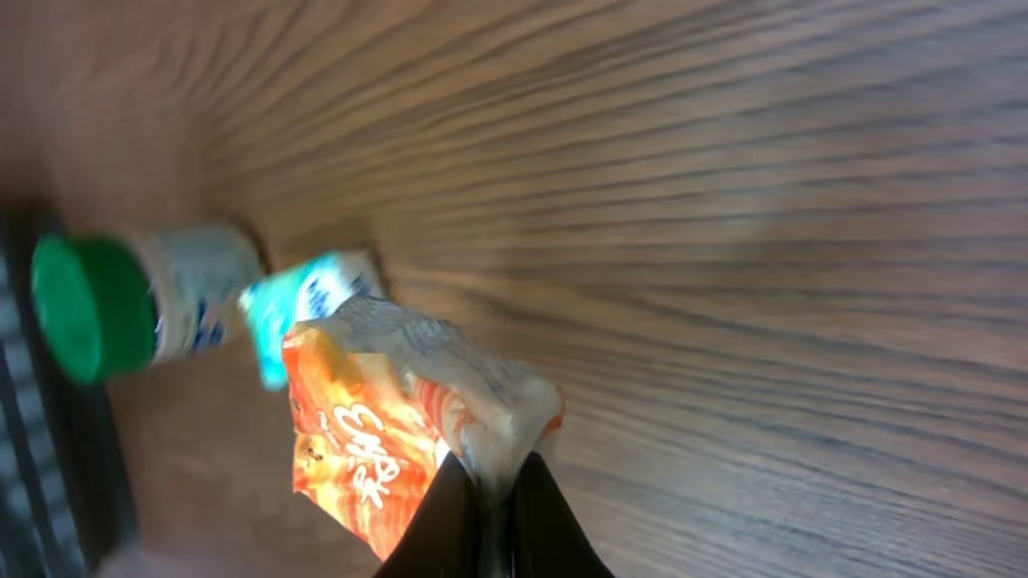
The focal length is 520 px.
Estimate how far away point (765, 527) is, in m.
0.169
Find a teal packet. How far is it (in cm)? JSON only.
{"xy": [301, 294], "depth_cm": 22.5}
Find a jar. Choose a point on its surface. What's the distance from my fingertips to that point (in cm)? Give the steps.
Where the fingertips would meet: at (508, 477), depth ≈ 9.5 cm
Jar: at (134, 291), depth ≈ 22.8 cm
Ahead = object depth − fingertip depth = 22.8 − 9.5 = 13.3 cm
Right of the fingertips ≈ -16.6 cm
Down from the fingertips ≈ -3.3 cm
Distance = √(ahead² + right² + down²) = √(13.3² + (-16.6)² + (-3.3)²) = 21.5 cm
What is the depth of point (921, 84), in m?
0.126
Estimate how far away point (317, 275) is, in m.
0.223
